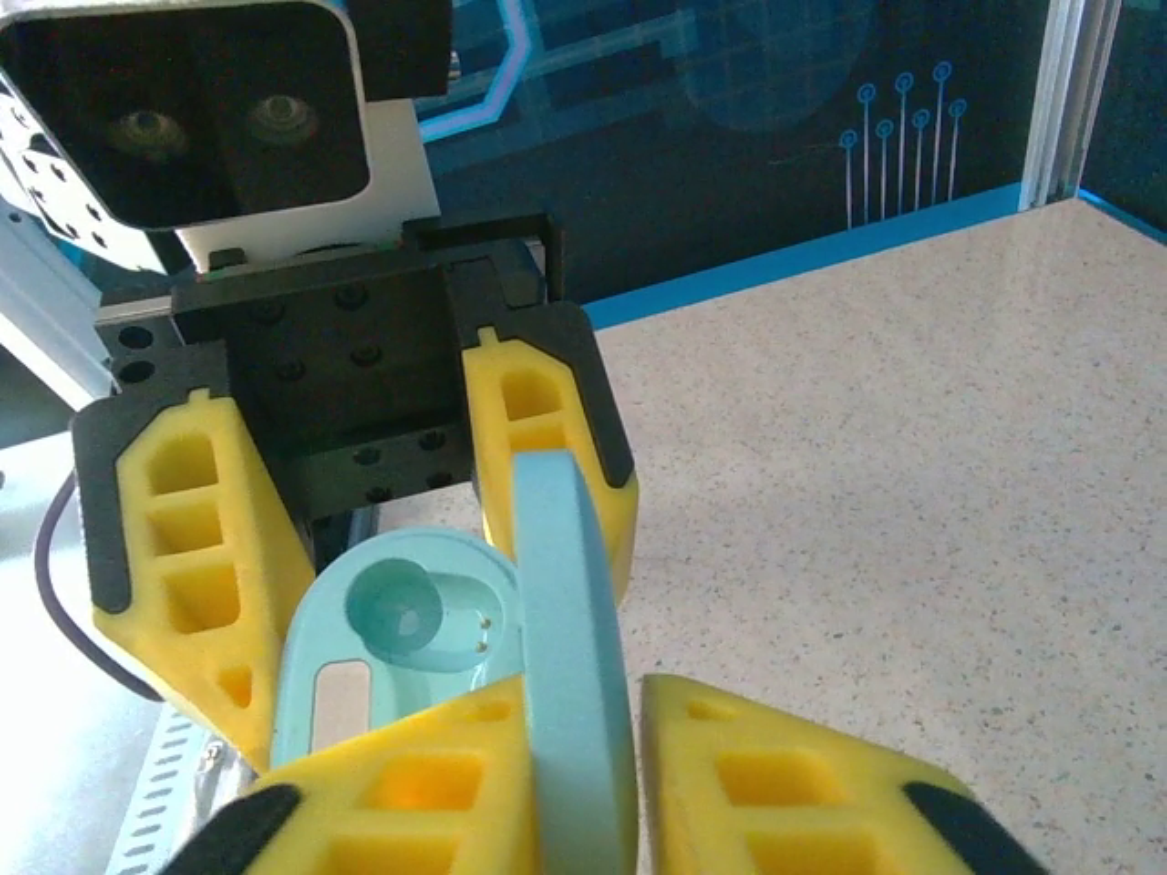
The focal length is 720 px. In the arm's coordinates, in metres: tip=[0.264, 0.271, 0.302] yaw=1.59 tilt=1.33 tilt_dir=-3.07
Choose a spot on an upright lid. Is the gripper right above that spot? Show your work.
Upright lid: pixel (569, 622)
Going straight down, the gripper lands at: (596, 709)
Error right in the image ≈ 0.001 m
Error up in the image ≈ -0.002 m
Image right, in the arm's axes = (cos(yaw), sin(yaw)) = (cos(1.59), sin(1.59)) = (-0.019, 1.000)
Image up, in the arm's axes = (-sin(yaw), cos(yaw)) = (-1.000, -0.019)
Move = error right × image right + error up × image up = 0.001 × (-0.019, 1.000) + (-0.002) × (-1.000, -0.019) = (0.002, 0.001) m
Goal = tip + move = (0.264, 0.271) + (0.002, 0.001) = (0.266, 0.272) m
Distance to move = √(0.002² + 0.001²) = 0.002 m
Lined up (within 0.02 m)? 0.002 < 0.02, so yes
